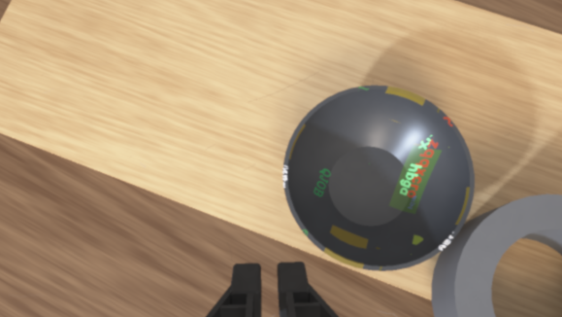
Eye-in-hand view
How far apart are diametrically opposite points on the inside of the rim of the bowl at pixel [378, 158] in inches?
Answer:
about 4.3in
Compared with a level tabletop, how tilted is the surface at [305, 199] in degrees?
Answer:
about 48 degrees
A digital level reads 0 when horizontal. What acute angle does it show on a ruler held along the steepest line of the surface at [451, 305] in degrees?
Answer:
about 89 degrees
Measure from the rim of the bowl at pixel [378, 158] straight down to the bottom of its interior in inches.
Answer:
about 1.3in
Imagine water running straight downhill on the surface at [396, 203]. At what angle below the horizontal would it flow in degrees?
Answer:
about 0 degrees
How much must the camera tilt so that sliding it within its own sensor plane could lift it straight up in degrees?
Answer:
about 75 degrees
